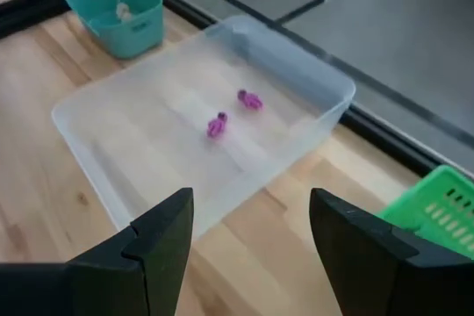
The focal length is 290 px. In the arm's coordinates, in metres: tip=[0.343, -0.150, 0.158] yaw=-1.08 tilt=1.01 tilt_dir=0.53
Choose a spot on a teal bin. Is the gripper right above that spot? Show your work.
Teal bin: at (128, 38)
Where the gripper would land: (255, 295)
Error right in the image: about -0.158 m
Error up in the image: about 0.317 m
Image right, in the arm's axes = (cos(yaw), sin(yaw)) = (cos(-1.08), sin(-1.08)) = (0.471, -0.882)
Image up, in the arm's axes = (-sin(yaw), cos(yaw)) = (0.882, 0.471)
Move = error right * image right + error up * image up = -0.158 * (0.471, -0.882) + 0.317 * (0.882, 0.471) = (0.205, 0.289) m
New position = tip + move = (0.343, -0.150) + (0.205, 0.289) = (0.548, 0.139) m
Length of the move = sqrt(0.205^2 + 0.289^2) = 0.354 m
Lined up (within 0.02 m)? 0.354 >= 0.02, so no
